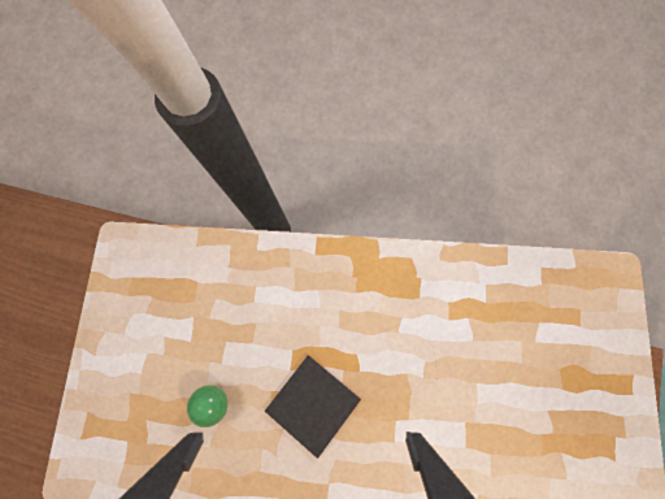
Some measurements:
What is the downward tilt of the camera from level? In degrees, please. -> Approx. 76°.
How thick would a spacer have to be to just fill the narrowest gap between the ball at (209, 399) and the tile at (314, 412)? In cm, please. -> Approx. 4 cm.
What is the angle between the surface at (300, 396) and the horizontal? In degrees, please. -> Approx. 0°.
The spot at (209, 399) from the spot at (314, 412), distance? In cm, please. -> Approx. 11 cm.
